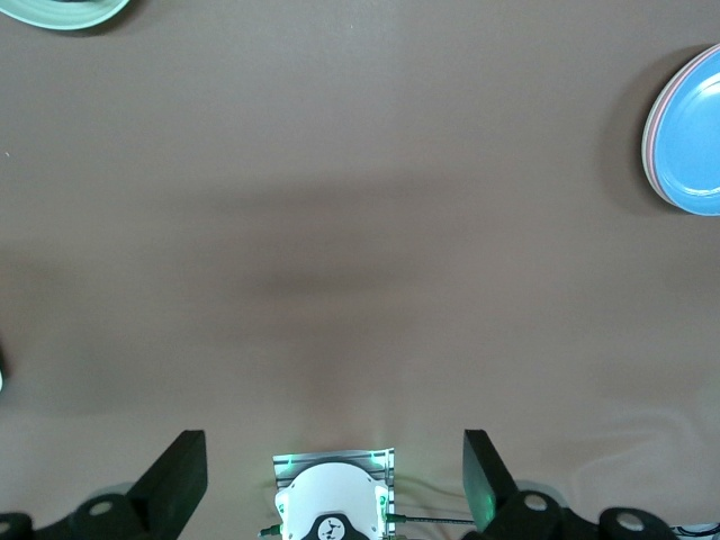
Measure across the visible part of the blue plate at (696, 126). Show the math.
Physical size ≈ 16.3 cm
Edge pixels: (685, 75), (685, 209)
Size in the image = 209 - 75 = 134 px
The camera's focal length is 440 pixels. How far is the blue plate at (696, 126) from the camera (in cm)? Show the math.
Depth = focal length · physical size / size in the image = 440 · 16.3 / 134 = 53.5 cm
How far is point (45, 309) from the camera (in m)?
0.559
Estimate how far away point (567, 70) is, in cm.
49.7
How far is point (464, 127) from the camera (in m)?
0.513
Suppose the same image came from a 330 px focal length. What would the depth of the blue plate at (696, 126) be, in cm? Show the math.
Depth = focal length · physical size / size in the image = 330 · 16.3 / 134 = 40.1 cm
